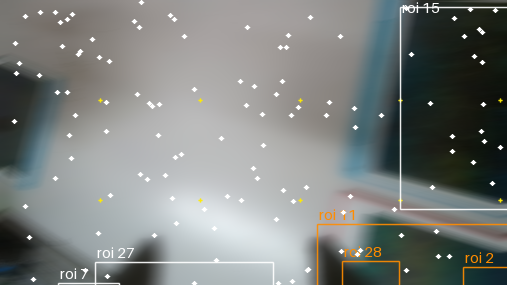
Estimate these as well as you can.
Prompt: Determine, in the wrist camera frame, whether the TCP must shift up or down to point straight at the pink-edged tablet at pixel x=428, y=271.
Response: Down.

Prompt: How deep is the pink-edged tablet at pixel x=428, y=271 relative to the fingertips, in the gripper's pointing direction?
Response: 61 mm.

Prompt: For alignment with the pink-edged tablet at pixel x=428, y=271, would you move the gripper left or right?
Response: Right.

